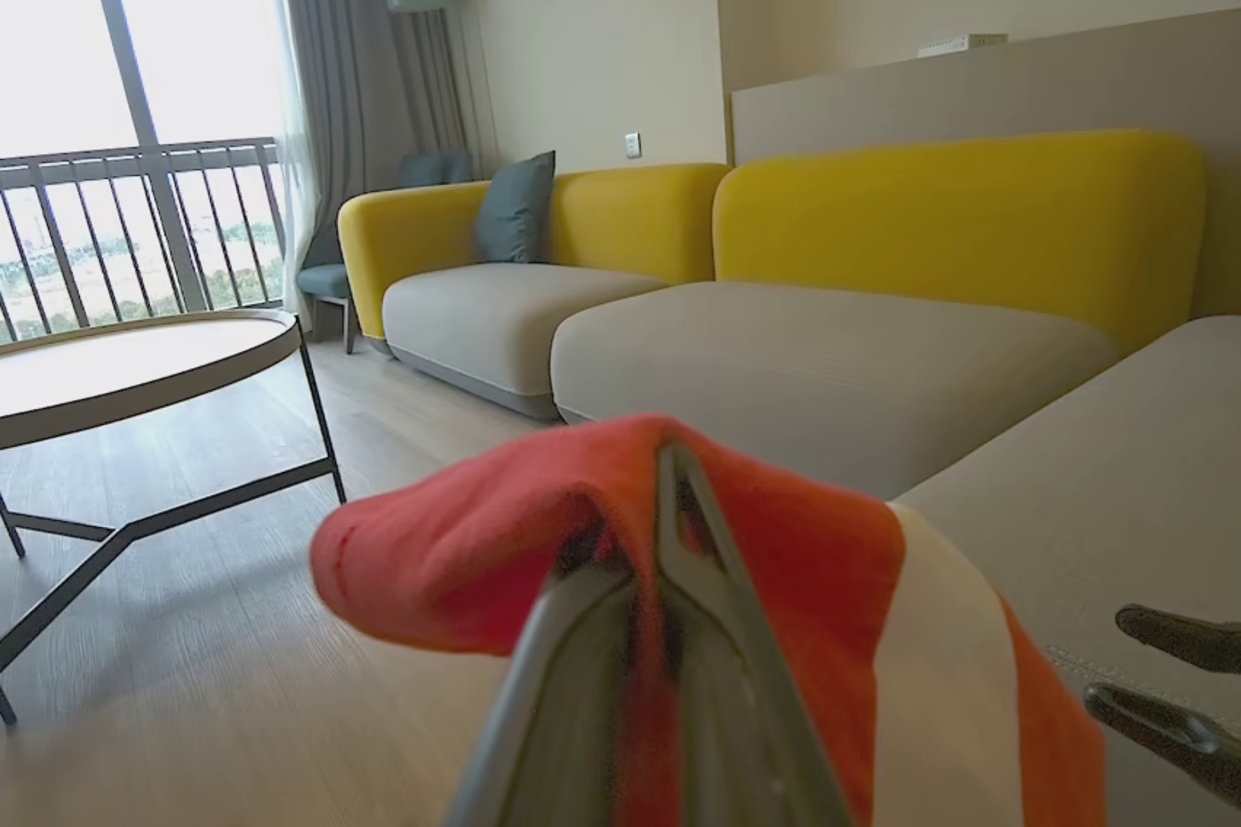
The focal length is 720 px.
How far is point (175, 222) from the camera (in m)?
3.054
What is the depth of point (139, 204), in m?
2.959
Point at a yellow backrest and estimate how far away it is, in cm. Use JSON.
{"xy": [632, 214], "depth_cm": 226.6}
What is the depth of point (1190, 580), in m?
0.501
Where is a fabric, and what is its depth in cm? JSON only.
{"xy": [1046, 222], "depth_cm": 134.8}
